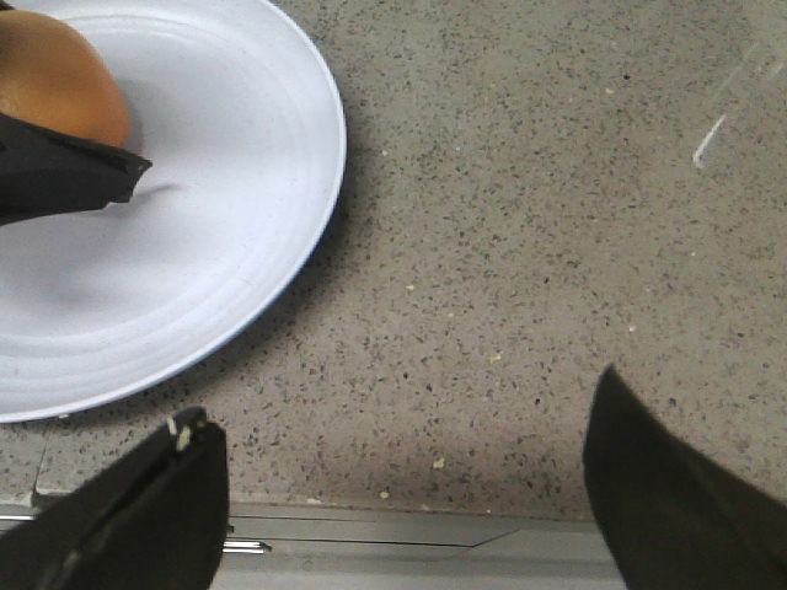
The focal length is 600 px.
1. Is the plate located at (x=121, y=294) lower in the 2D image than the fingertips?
No.
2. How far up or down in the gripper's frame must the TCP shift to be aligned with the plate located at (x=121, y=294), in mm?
21 millimetres down.
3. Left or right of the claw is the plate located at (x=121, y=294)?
Left!
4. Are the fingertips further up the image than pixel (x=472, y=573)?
Yes.
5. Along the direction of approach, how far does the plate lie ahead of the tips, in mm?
130 millimetres.
